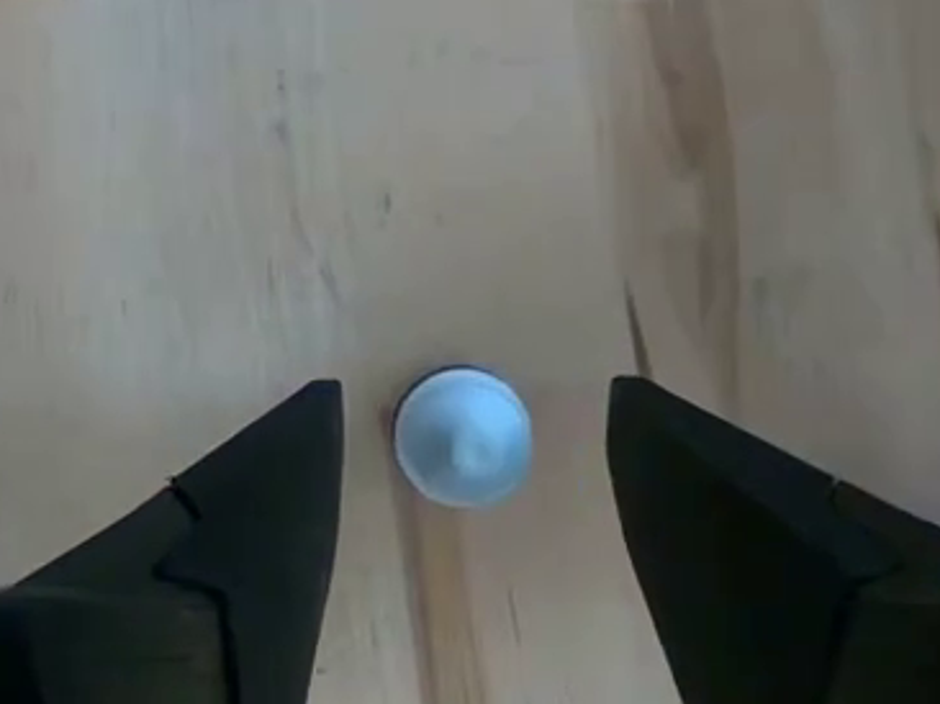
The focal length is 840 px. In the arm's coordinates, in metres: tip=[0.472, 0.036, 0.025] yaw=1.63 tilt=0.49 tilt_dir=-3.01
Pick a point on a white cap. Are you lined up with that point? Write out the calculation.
White cap: at (461, 412)
Going straight down, the gripper lands at: (491, 421)
Gap right in the image ~ -0.004 m
Gap up in the image ~ 0.001 m
Image right, in the arm's axes = (cos(yaw), sin(yaw)) = (cos(1.63), sin(1.63)) = (-0.059, 0.998)
Image up, in the arm's axes = (-sin(yaw), cos(yaw)) = (-0.998, -0.059)
Move = gap right * image right + gap up * image up = -0.004 * (-0.059, 0.998) + 0.001 * (-0.998, -0.059) = (-0.001, -0.004) m
Goal = tip + move = (0.472, 0.036) + (-0.001, -0.004) = (0.471, 0.032) m
Length of the move = sqrt((-0.001)**2 + (-0.004)**2) = 0.004 m
Lined up (within 0.02 m)? 0.004 < 0.02, so yes
